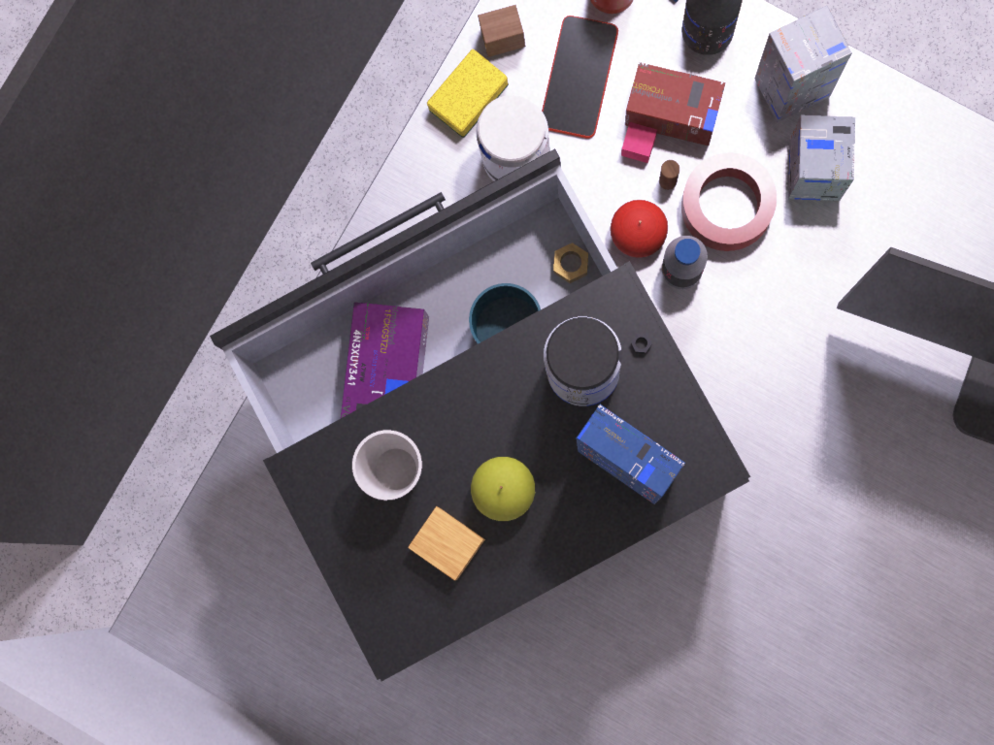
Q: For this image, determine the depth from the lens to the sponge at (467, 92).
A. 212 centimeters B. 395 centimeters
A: A
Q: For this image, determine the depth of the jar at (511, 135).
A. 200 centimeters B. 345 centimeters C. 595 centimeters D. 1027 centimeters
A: A
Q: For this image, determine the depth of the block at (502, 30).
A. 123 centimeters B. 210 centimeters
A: B
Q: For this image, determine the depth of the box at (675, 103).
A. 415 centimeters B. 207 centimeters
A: B
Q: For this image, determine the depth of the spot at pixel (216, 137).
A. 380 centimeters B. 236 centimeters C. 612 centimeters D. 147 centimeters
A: B
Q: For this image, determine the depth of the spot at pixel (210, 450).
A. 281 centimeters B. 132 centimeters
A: A
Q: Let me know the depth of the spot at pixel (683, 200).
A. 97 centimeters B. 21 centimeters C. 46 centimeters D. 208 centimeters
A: D
